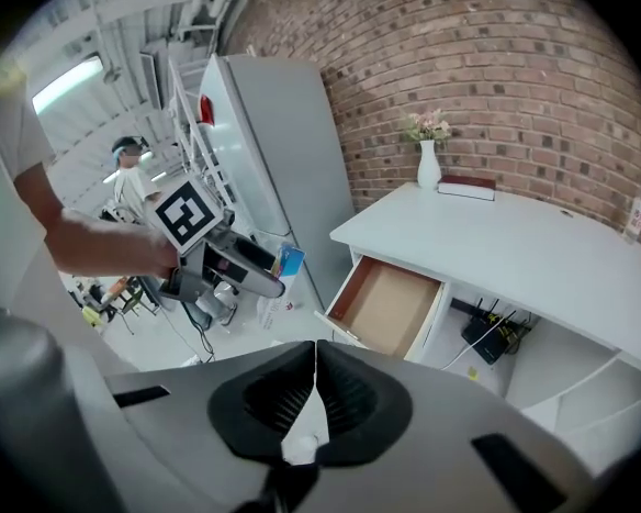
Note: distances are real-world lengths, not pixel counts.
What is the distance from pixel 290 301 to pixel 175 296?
130.7 cm

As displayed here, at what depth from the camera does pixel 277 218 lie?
79.5 cm

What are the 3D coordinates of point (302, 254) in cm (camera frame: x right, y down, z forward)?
(-2.4, -0.3, 22.4)

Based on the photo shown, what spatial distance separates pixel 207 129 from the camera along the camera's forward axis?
734 millimetres

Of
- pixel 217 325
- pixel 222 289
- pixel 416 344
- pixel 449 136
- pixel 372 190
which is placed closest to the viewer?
pixel 416 344

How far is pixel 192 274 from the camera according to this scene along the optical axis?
0.171 m

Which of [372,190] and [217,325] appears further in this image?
[217,325]

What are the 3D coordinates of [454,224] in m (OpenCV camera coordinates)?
(0.401, -0.093, 0.418)

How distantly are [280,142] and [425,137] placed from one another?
2.137 feet

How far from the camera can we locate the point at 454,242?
36.3 cm

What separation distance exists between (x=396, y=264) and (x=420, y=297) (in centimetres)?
17.7

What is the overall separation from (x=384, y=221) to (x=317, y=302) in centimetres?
80.8

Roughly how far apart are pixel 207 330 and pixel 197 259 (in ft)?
5.673

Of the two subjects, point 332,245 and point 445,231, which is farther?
point 332,245

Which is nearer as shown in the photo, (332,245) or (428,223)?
(428,223)

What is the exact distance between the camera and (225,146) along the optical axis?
717 mm

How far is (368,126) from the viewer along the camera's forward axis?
0.796 metres

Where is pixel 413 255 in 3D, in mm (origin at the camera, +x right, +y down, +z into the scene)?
(222, -2, 373)

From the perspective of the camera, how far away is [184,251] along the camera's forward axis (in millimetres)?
154

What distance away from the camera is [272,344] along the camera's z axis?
113.7 centimetres

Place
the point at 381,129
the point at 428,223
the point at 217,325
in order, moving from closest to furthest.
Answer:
the point at 428,223 → the point at 381,129 → the point at 217,325

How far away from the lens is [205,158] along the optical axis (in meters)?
0.891

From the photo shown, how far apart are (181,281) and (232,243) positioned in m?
0.086
